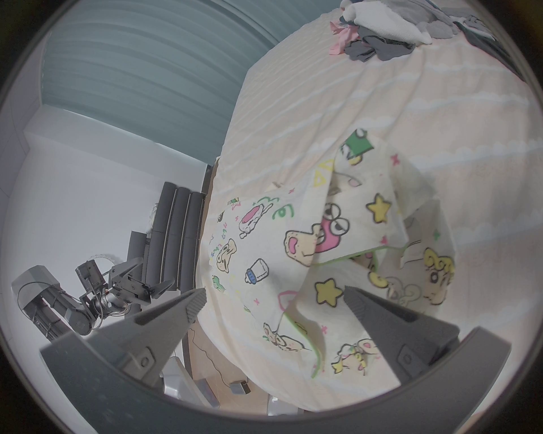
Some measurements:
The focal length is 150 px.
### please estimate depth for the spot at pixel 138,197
1.29 meters

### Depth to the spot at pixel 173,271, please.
1.31 meters

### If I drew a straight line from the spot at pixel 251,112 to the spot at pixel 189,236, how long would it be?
1.52 meters

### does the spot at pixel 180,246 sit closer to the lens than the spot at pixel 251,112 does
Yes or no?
no

